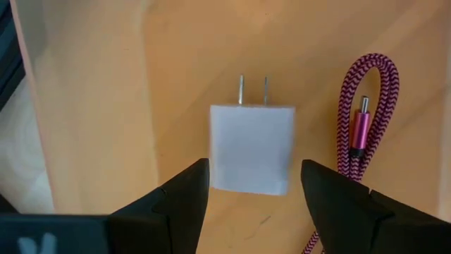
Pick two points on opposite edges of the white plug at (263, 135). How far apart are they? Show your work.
Physical span ≈ 3.6 cm
Edges: (210, 132), (292, 137)
Span in pixels = √((292 − 210)² + (137 − 132)²) = 82 px
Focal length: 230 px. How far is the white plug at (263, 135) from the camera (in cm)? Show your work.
Depth = focal length × physical span ÷ span in pixels = 230 × 3.6 ÷ 82 = 10.1 cm
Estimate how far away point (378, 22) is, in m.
0.117
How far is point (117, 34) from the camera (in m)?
0.137
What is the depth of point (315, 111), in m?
0.128
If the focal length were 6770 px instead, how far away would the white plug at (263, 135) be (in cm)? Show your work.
Depth = focal length × physical span ÷ span in pixels = 6770 × 3.6 ÷ 82 = 297.2 cm
